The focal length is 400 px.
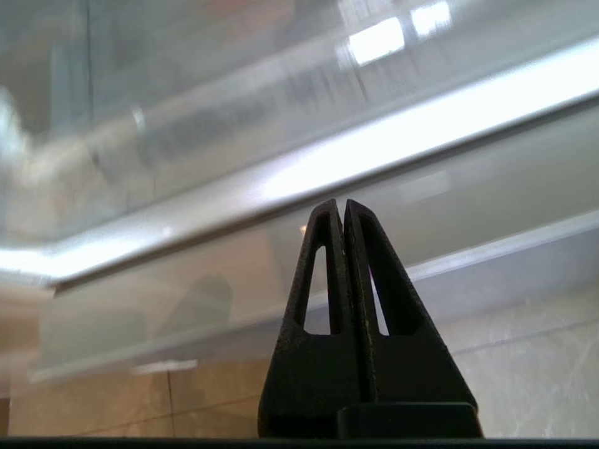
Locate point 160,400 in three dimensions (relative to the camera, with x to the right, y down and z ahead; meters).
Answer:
(-0.394, 0.498, 1.146)

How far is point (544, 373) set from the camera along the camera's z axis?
33.08 inches

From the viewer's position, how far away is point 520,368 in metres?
0.857

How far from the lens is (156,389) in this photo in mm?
1159

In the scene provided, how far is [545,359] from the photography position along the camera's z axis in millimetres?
845

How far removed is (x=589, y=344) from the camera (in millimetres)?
824

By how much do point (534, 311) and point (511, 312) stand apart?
1.78 inches

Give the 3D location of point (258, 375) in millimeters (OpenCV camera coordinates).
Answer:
(-108, 398, 1062)

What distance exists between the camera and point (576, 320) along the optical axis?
0.842 metres

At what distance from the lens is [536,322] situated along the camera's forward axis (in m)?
0.866

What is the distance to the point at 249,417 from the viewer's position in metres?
1.042

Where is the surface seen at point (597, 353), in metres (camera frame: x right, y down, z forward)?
(0.618, 0.268, 0.815)

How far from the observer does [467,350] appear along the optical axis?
2.958ft
